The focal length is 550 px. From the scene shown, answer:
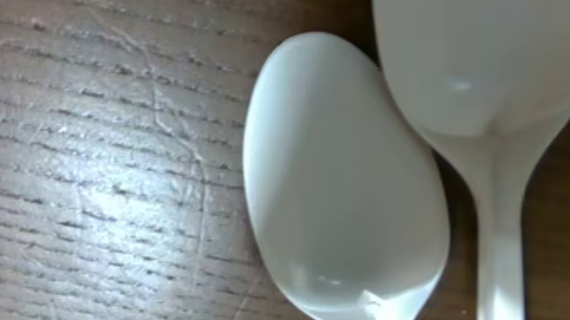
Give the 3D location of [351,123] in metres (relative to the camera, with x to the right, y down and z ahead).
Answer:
(0.012, -0.006, 0.098)

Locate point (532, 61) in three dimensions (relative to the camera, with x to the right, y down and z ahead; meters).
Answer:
(0.041, -0.016, 0.090)

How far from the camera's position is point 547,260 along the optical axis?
11.1cm

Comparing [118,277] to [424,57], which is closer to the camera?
[424,57]

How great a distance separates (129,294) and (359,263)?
5.2cm

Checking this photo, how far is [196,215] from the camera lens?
0.112m

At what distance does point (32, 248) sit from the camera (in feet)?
0.385

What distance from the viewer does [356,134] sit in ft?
0.322

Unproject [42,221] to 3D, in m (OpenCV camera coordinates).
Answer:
(-0.050, 0.013, 0.115)

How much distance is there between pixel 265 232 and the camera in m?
0.109

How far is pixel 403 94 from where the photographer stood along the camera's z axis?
0.312 feet

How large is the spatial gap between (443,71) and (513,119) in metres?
0.016

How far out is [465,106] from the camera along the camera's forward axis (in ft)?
0.309

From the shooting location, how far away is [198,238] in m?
0.114

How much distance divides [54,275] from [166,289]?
0.025m

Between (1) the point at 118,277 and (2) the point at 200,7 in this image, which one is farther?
(1) the point at 118,277

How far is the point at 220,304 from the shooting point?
12.0 cm

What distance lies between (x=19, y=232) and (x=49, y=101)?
0.031 metres

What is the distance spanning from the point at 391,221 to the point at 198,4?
52mm

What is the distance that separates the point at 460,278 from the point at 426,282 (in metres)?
0.011
